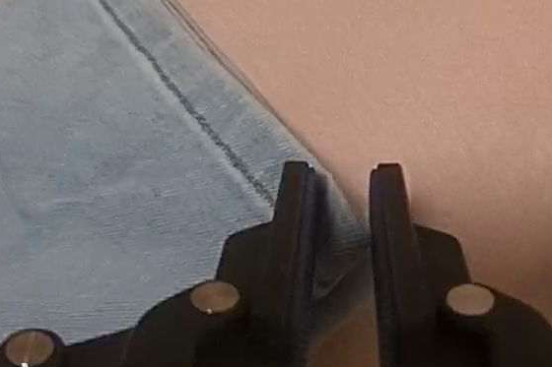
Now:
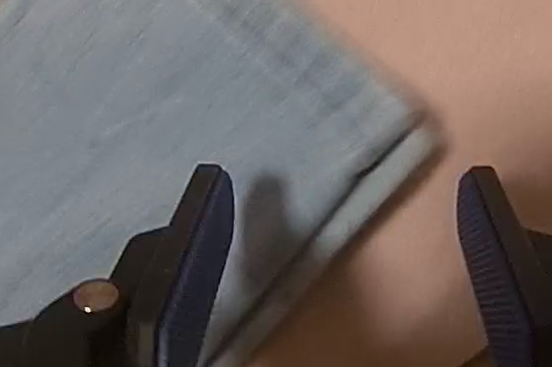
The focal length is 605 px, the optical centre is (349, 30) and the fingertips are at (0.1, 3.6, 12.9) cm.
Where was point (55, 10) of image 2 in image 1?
[2, 59]
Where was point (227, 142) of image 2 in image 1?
[178, 239]
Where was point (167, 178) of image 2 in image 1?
[112, 268]
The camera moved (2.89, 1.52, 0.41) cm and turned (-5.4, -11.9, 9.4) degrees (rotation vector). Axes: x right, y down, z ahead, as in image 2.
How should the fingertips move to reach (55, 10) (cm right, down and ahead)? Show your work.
Match in image 1: (2, 59)
Lens distortion: too large to triangulate
Estimated depth ≈ 19.4 cm
Right of the camera ≈ -10.3 cm
Down from the camera ≈ -0.7 cm
Offset = (right, down, depth) - fingertips = (-10.3, -0.7, 19.4) - (0.1, 3.6, 12.9) = (-10.4, -4.3, 6.5) cm
Between the fingers? no
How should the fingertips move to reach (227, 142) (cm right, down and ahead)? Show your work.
Match in image 1: (178, 239)
Lens distortion: large, but it has little effect on this depth
Corrected for the turn = (178, 239) rotated by (5.4, 11.9, -9.4) degrees = (340, 185)
Parallax in x = 340 - 227 = 113 px
Pixels from centre = 340 - 349 = -9 px
Depth = (focal length * move right - pixels from centre * move ahead) / parallax = (605 * 2.89 - (-9) * 0.41) / 113 = (1748.45 - (-3.69)) / 113 = 1752.14 / 113 = 15.5 cm
Right of the camera ≈ -3.2 cm
Down from the camera ≈ 3.0 cm
Offset = (right, down, depth) - fingertips = (-3.2, 3.0, 15.5) - (0.1, 3.6, 12.9) = (-3.3, -0.6, 2.6) cm
Between the fingers? no
